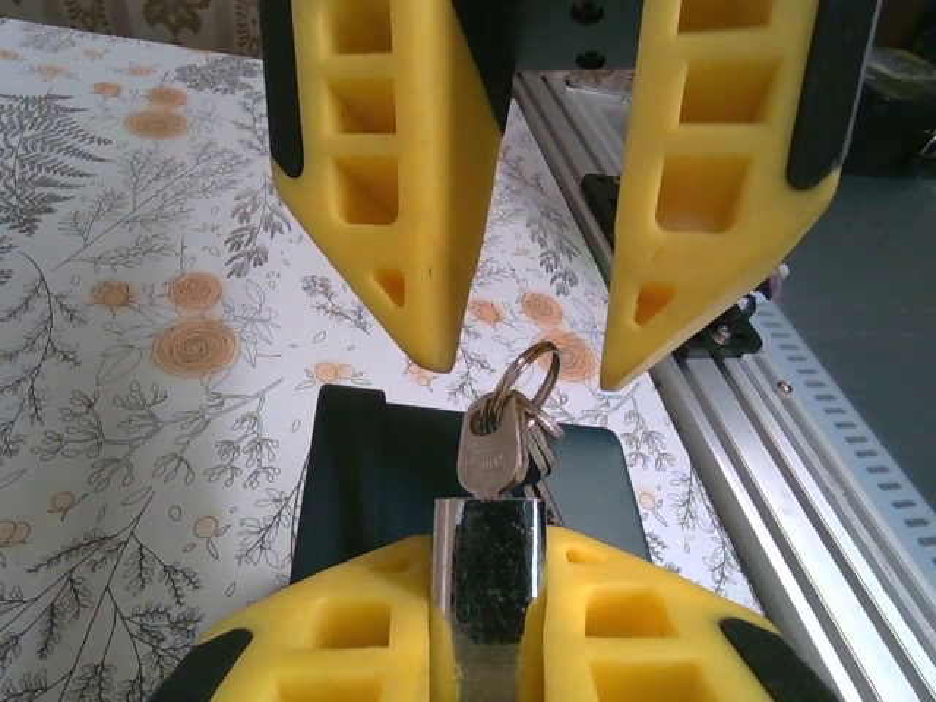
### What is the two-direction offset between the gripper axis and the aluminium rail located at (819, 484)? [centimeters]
Right: 19.4 centimeters / down: 13.5 centimeters.

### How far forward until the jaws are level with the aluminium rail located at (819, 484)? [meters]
0.186 meters.

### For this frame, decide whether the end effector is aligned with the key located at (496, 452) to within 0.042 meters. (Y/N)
Y.

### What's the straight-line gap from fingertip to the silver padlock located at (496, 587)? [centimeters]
2.3 centimeters.

